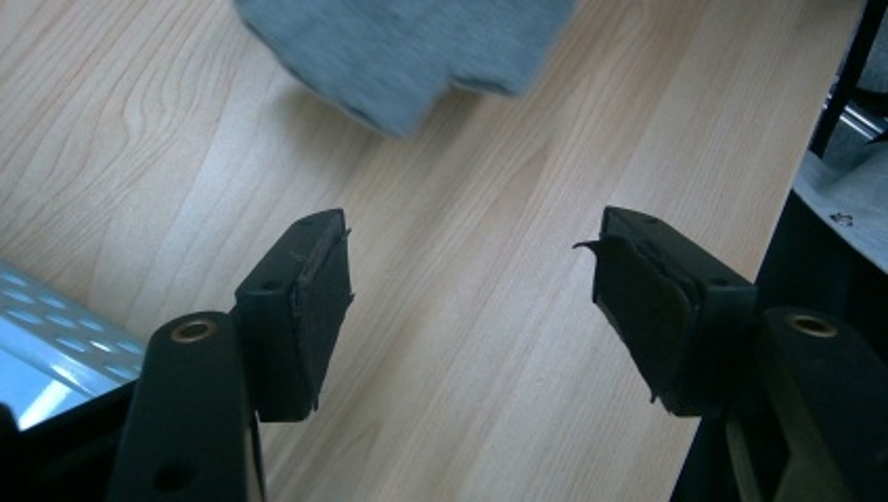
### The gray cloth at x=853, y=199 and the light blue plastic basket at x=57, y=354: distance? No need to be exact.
13 inches

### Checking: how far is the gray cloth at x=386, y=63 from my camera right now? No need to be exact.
Depth: 6 inches.

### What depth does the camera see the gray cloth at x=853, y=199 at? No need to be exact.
I'd estimate 9 inches.

